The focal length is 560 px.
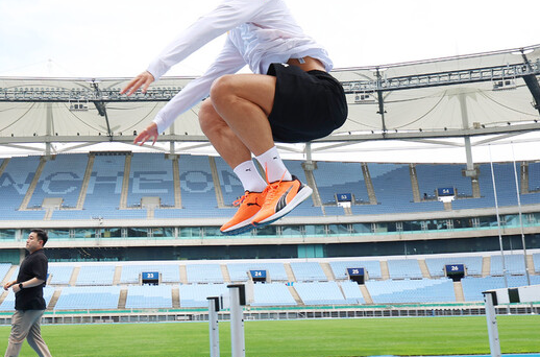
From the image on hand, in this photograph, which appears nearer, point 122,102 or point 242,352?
point 242,352

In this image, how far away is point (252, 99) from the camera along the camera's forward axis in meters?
2.43

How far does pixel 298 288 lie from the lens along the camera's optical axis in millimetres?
38072

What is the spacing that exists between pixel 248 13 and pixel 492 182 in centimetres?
4699

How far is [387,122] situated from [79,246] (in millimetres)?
25061

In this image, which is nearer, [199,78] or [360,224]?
[199,78]

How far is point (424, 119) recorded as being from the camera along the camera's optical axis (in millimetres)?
43260

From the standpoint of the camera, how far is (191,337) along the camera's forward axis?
18.0m

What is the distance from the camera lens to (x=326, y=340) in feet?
53.5

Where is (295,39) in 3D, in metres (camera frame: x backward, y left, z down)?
(-2.63, -0.12, -0.64)

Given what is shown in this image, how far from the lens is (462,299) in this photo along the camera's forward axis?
119ft

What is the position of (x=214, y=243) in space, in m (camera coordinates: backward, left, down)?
(-43.00, 4.32, 5.05)

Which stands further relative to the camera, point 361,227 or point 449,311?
point 361,227

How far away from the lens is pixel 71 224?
4167 cm

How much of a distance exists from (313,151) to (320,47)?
45.1 meters

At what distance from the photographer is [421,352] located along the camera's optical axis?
42.4 feet

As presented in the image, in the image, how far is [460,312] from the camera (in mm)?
32012

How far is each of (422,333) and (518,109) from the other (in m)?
28.3

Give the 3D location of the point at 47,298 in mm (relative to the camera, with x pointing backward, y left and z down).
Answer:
(-35166, 14275, 7656)

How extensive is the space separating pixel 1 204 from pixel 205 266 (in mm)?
16781

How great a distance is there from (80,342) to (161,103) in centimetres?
2369

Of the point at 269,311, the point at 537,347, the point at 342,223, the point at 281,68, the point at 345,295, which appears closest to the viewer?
the point at 281,68

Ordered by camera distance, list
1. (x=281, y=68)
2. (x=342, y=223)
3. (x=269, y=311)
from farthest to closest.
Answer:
(x=342, y=223)
(x=269, y=311)
(x=281, y=68)
